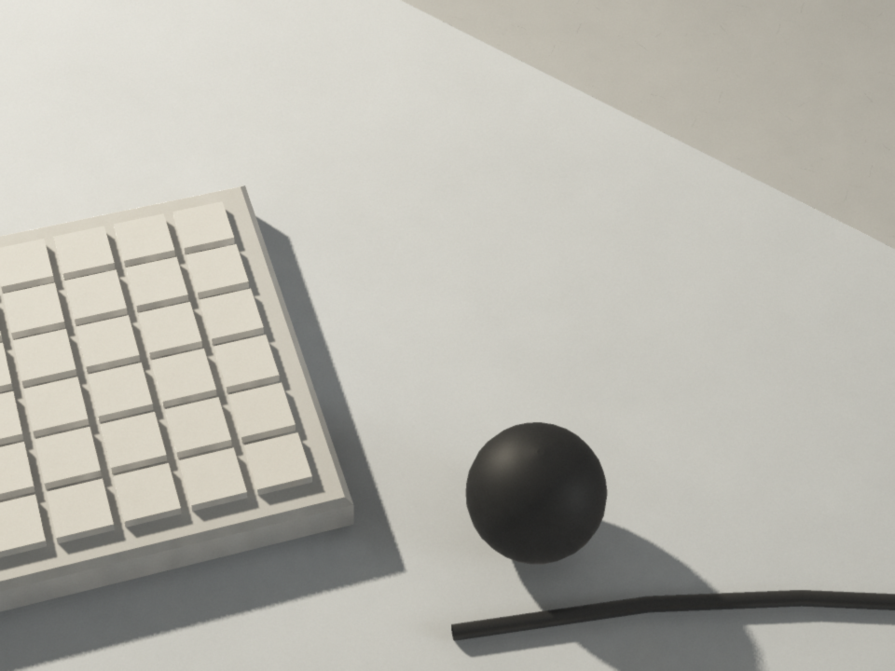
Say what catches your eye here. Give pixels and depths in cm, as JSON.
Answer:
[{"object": "ball", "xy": [536, 493], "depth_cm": 51.3}]

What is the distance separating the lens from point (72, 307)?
1.886 feet

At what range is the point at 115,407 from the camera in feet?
1.809

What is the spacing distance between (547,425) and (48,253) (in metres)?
0.173

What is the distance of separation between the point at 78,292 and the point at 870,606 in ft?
0.829

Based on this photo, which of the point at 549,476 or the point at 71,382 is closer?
the point at 549,476

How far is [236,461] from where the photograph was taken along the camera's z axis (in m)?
0.540

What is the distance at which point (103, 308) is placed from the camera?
575mm

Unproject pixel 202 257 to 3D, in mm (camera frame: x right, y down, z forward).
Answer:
(-76, -24, 589)

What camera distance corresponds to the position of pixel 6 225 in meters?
0.618

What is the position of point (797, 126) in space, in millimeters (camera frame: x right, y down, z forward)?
(341, -204, 1842)

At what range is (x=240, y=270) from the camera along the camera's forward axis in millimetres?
586

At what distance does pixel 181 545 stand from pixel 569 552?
10.8 cm

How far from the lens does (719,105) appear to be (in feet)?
6.091

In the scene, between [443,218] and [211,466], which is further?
[443,218]

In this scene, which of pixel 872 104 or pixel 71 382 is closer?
pixel 71 382

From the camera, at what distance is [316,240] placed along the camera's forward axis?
0.617m

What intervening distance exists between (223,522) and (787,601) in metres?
0.160
